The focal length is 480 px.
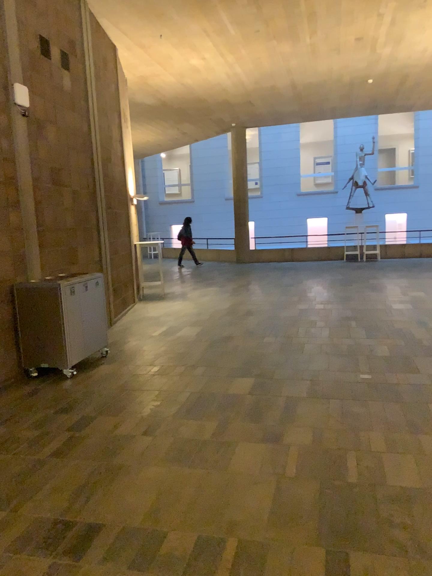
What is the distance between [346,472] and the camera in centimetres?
288

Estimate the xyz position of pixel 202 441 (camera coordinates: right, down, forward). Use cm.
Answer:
(-9, 113, 338)

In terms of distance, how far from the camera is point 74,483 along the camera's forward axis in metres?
2.88

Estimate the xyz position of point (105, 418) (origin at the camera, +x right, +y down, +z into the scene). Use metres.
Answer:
(-0.88, 1.10, 3.84)

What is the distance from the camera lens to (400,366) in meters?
4.65

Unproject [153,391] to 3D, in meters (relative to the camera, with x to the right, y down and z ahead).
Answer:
(-0.57, 1.01, 4.38)

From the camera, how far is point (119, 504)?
2.66 m

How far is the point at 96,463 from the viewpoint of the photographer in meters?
3.12

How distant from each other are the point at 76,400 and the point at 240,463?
1868 mm

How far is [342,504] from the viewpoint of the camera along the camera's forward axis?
256 cm

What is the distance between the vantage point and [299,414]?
12.3 ft

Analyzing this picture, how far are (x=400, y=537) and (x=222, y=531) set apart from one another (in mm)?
854

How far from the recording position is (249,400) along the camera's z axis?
13.4 feet

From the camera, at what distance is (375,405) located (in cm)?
385

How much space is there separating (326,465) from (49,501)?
1653 millimetres
